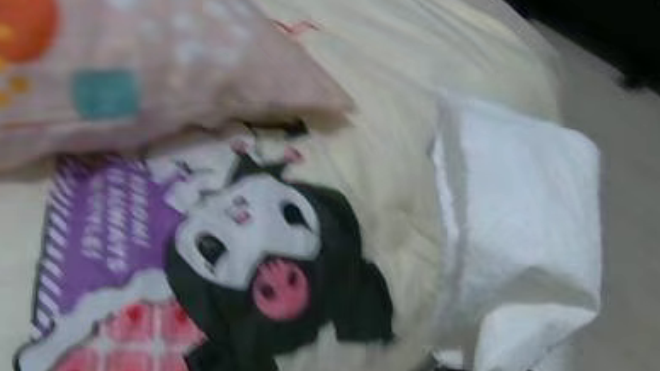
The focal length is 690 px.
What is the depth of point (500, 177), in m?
0.11
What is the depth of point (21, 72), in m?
0.38
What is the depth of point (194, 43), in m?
0.44
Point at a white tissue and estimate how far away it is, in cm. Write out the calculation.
Pixel: (519, 179)
Endpoints: (444, 273), (601, 273)
Size in the image = 601 − 444 = 157 px
True size ≈ 2.4 cm
Distance = focal length × true size / size in the image = 690 × 2.4 / 157 = 10.5 cm
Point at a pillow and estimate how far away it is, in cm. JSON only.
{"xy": [55, 19], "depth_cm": 39.0}
